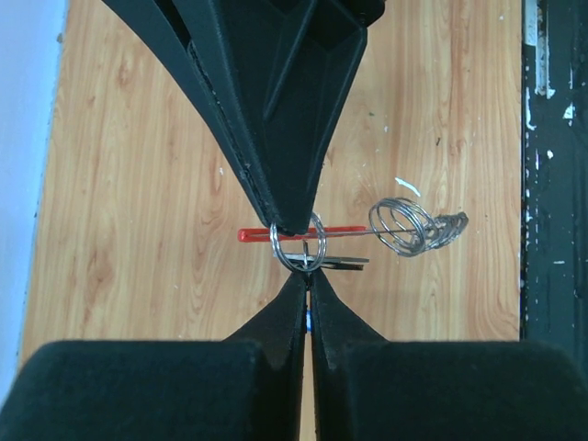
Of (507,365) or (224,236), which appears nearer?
(507,365)

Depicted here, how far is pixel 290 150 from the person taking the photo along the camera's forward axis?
0.418 ft

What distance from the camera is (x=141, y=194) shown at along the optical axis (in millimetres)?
581

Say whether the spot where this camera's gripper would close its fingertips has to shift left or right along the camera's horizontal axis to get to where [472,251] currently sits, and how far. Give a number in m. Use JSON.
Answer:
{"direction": "right", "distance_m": 0.175}

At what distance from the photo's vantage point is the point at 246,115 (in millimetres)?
118

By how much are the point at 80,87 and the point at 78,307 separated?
1.172ft

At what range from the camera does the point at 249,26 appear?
0.408 ft

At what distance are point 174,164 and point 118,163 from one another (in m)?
0.107

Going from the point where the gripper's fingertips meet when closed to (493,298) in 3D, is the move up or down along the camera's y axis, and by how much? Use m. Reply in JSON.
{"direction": "down", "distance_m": 0.056}

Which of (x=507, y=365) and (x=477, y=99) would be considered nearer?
(x=507, y=365)

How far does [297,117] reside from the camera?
0.432ft

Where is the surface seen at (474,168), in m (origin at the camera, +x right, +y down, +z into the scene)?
(0.186, -0.054, 0.401)

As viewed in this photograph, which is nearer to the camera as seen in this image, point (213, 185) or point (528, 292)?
point (528, 292)

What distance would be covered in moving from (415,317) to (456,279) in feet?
0.186

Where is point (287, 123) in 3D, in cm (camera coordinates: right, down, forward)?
(-0.2, -3.1, 12.8)

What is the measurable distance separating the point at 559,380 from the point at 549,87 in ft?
1.463

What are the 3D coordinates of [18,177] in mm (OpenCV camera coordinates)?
(-452, -70, 665)

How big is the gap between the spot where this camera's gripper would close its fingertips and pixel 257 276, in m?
0.345

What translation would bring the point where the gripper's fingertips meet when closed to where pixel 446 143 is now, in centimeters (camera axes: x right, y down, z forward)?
(15.7, -10.2, 26.7)

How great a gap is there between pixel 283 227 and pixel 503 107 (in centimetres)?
37.0

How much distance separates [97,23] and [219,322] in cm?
54.1

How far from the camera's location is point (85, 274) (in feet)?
1.984

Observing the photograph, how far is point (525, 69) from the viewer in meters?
0.395

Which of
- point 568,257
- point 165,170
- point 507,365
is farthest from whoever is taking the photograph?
point 165,170

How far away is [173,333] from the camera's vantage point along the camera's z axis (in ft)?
1.734

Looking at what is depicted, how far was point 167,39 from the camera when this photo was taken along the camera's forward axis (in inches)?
4.99

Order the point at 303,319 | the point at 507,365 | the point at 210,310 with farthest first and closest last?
1. the point at 210,310
2. the point at 303,319
3. the point at 507,365
